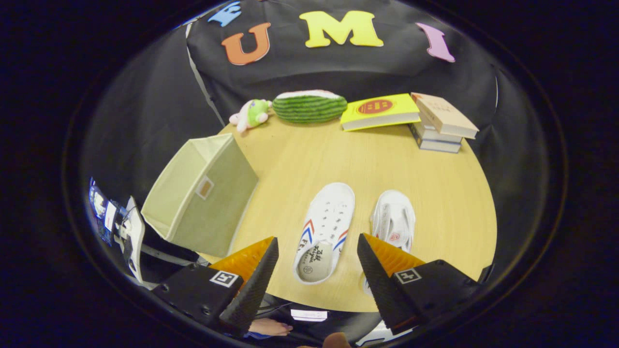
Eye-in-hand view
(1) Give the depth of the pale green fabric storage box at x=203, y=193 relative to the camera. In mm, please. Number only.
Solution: 231
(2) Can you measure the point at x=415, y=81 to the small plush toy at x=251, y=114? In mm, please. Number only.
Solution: 799
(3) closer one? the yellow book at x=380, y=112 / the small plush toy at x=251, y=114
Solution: yellow book
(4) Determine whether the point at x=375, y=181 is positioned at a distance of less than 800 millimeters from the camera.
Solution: yes
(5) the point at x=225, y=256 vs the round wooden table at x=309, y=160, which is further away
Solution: round wooden table at x=309, y=160
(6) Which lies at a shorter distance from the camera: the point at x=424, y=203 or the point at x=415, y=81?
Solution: point at x=424, y=203
